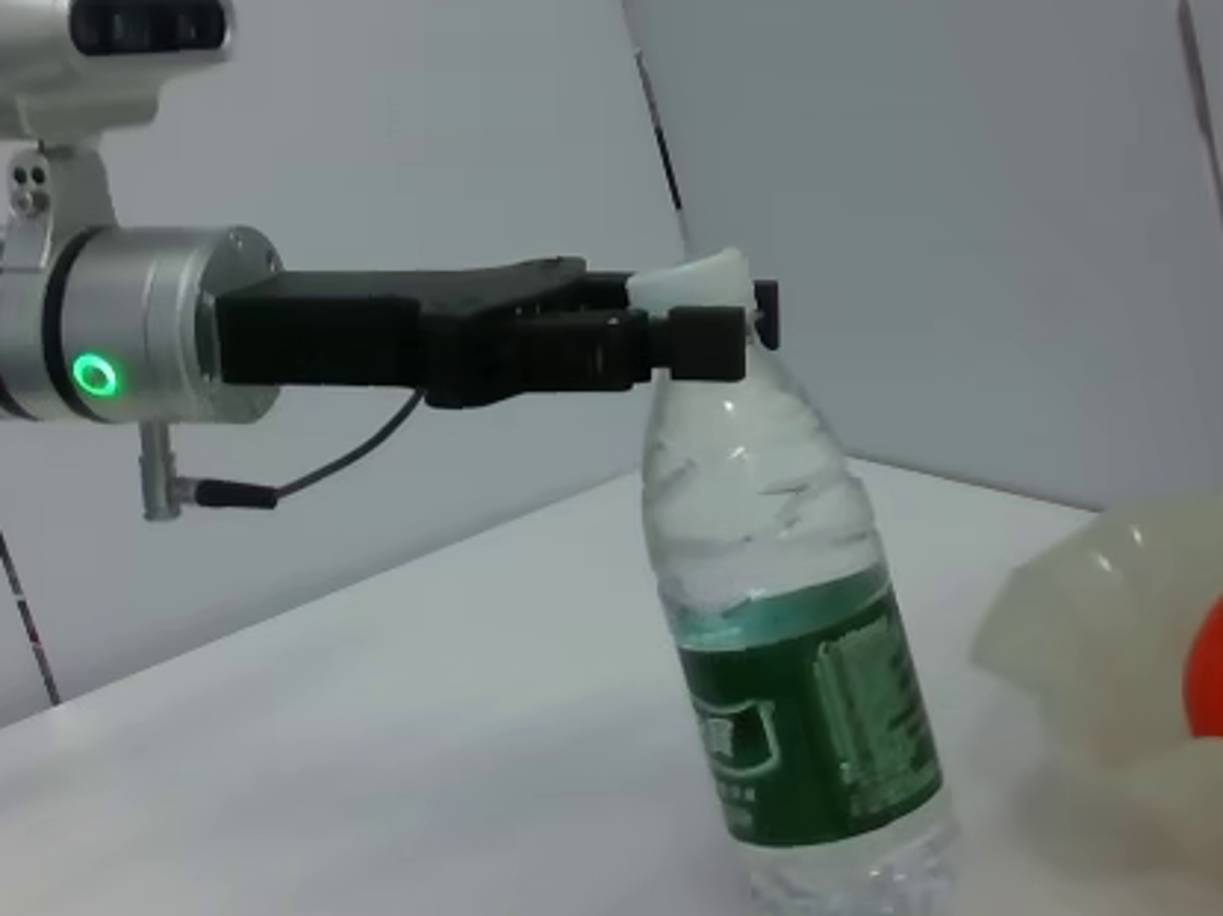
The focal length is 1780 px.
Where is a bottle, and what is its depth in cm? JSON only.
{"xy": [755, 511], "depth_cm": 45.3}
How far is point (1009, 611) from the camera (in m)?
0.564
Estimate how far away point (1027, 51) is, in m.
0.720
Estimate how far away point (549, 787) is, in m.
0.657
